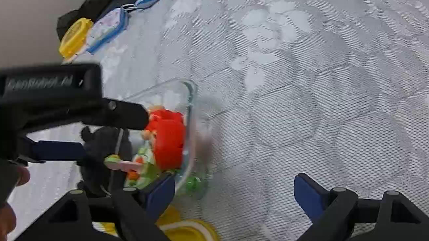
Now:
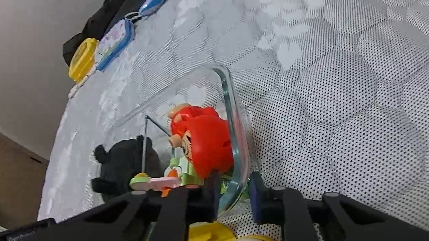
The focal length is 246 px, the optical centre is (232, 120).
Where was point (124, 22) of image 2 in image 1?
[119, 10]
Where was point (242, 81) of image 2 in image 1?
[210, 95]
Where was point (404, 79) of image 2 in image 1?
[343, 121]
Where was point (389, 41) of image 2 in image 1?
[341, 84]
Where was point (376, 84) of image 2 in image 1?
[318, 121]
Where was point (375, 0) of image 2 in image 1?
[343, 43]
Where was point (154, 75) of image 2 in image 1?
[138, 71]
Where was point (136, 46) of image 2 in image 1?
[127, 37]
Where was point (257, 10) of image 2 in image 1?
[238, 30]
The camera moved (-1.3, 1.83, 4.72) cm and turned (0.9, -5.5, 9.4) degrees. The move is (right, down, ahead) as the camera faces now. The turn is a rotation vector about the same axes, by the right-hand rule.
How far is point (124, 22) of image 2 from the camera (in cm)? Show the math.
Same point in image 1: (119, 10)
Lens distortion: too large to triangulate
Depth: about 60.2 cm
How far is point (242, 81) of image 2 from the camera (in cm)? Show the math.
Same point in image 1: (210, 95)
Lens distortion: small
Corrected for the turn = (210, 95) rotated by (-0.9, 5.5, -9.4) degrees = (230, 101)
Disparity in y = 101 - 81 = 20 px
Pixels from centre = 101 - 120 = -19 px
Depth = (focal length * move down - pixels from centre * move ahead) / disparity = (246 * 1.83 - (-19) * 4.72) / 20 = (450.18 - (-89.68)) / 20 = 539.86 / 20 = 27.0 cm
